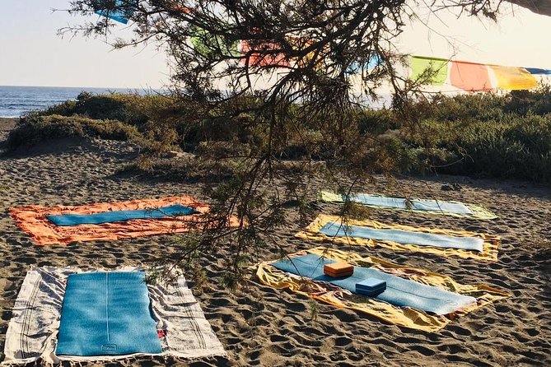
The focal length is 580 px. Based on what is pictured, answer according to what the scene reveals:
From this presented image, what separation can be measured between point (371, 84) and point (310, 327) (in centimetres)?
201

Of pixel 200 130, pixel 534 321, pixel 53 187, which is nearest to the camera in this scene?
pixel 200 130

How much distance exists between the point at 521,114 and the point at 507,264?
40.7 ft

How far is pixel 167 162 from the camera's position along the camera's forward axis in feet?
39.2

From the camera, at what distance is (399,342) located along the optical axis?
13.7 feet

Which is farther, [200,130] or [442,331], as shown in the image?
[442,331]

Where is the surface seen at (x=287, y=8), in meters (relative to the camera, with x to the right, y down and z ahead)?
(0.06, -0.91, 3.03)

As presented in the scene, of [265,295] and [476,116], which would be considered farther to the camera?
[476,116]

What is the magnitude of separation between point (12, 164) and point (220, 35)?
434 inches

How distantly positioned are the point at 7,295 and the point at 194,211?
3446 millimetres

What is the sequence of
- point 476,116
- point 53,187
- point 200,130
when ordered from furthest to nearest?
1. point 476,116
2. point 53,187
3. point 200,130

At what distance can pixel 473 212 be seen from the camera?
29.3 feet

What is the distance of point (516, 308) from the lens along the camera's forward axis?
4898 mm

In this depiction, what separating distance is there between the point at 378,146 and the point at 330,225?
14.6 feet

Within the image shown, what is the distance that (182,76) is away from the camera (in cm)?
307

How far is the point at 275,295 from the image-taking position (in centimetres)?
502

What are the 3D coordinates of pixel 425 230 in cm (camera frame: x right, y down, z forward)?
(196, 62, 760)

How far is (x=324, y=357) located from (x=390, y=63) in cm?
198

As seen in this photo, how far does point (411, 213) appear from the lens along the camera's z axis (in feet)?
28.6

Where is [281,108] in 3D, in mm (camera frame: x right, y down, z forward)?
(31, -404, 3109)

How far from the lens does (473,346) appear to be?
13.5ft

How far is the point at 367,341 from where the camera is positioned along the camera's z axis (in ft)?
13.8

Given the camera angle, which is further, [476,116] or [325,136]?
[476,116]
